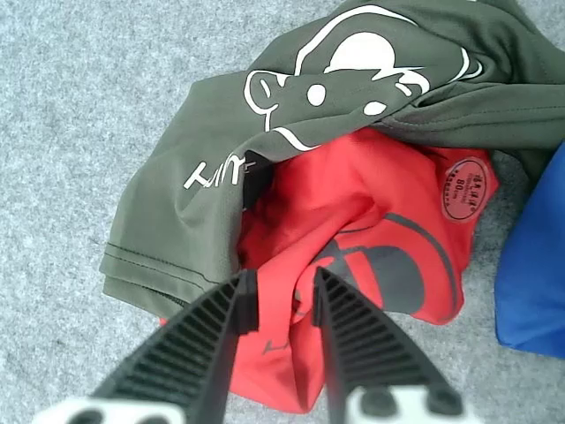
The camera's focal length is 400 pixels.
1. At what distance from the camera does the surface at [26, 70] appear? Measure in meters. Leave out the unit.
0.308
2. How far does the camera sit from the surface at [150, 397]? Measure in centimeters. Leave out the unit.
7.9
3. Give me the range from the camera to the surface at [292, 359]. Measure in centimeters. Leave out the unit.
23.8
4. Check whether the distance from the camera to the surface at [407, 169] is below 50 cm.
Yes
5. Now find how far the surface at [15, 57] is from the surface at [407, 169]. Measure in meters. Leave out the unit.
0.308
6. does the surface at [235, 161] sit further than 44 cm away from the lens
No
